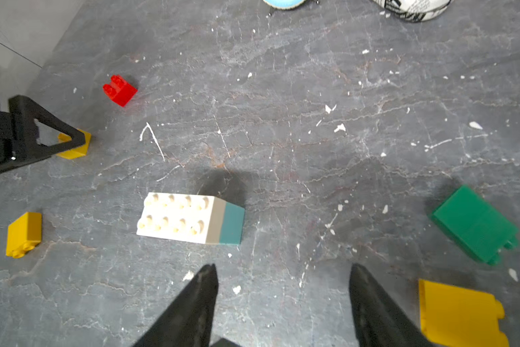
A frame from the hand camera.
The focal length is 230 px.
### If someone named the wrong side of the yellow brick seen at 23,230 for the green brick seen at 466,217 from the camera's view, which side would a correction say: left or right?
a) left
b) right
b)

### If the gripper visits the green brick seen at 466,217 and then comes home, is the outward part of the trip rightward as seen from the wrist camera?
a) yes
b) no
a)

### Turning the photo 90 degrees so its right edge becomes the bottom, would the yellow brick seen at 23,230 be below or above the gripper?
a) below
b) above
b)

